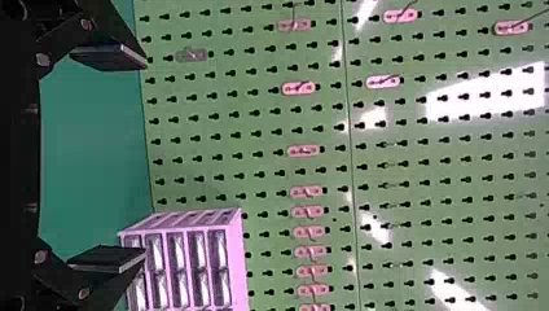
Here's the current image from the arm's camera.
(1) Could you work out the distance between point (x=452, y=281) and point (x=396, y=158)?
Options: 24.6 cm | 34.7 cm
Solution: 34.7 cm
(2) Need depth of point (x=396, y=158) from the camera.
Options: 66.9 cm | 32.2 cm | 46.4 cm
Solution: 66.9 cm
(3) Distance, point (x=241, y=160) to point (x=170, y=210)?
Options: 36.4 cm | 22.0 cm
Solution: 22.0 cm
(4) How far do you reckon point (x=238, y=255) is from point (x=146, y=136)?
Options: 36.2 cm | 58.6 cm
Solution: 36.2 cm
